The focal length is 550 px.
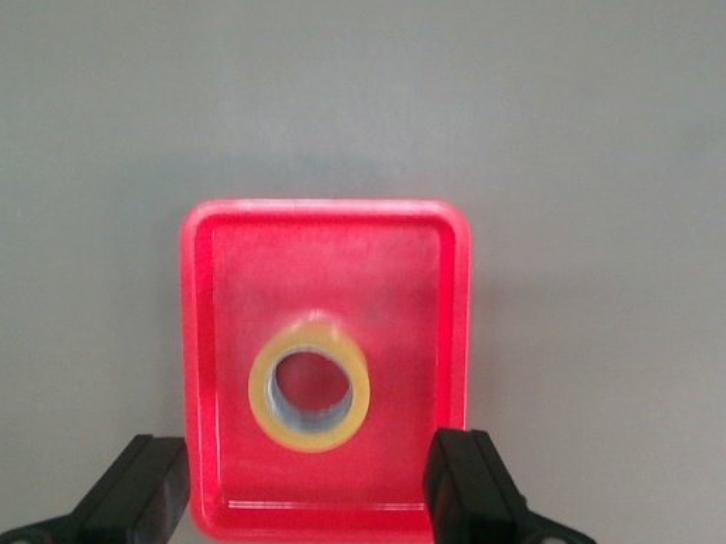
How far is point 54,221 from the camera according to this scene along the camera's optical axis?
522 millimetres

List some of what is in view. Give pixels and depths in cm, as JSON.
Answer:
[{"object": "tape", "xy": [309, 391], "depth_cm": 54.2}]

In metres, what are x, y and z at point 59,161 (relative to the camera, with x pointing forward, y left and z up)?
(0.516, 0.293, 0.107)

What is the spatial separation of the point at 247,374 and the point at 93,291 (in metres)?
0.173

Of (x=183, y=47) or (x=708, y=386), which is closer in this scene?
(x=183, y=47)

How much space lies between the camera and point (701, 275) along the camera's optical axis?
532mm

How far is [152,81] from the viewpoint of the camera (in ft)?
1.667

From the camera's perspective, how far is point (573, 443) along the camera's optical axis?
1.805 feet

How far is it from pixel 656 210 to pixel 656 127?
0.255 feet

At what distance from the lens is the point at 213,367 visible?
535 millimetres

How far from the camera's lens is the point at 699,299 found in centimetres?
53.5

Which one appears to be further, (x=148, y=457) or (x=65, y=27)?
(x=65, y=27)

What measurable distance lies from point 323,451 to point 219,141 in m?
0.322

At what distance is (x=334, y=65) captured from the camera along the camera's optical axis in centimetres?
50.8

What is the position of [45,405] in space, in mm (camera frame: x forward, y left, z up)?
(543, 324, -136)

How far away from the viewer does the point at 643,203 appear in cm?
52.4

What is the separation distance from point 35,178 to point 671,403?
0.663m

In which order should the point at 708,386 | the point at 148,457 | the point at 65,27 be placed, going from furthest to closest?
the point at 708,386 → the point at 65,27 → the point at 148,457
